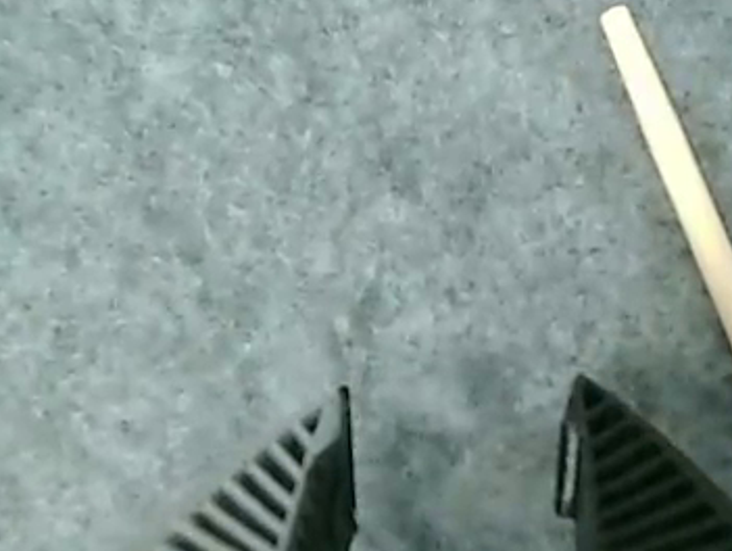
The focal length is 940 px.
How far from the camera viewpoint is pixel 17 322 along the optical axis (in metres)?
0.141

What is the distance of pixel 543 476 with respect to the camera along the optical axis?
0.451ft

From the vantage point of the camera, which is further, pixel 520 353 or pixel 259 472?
pixel 520 353

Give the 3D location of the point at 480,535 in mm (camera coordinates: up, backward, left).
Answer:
(-38, -137, -17)

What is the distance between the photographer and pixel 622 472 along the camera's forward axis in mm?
107

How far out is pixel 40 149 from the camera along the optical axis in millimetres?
143

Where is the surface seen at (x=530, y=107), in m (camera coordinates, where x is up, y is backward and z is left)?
(0.025, -0.142, -0.025)

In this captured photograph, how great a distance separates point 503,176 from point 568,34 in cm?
2.4

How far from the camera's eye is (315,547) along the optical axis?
4.30 inches

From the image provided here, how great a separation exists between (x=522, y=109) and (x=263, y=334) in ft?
0.168

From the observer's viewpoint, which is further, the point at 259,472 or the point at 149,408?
the point at 149,408

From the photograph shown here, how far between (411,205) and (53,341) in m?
0.055

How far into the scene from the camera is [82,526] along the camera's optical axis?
5.48 inches

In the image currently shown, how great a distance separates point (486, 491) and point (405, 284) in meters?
0.033

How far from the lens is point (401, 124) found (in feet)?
0.465

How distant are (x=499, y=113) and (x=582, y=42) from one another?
17mm

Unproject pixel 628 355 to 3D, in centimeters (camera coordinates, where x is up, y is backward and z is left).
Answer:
(-1.2, -13.8, -3.9)

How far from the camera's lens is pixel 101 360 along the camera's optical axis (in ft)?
0.461

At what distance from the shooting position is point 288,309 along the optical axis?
0.459 feet

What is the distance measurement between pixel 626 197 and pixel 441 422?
0.144 ft

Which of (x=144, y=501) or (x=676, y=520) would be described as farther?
(x=144, y=501)
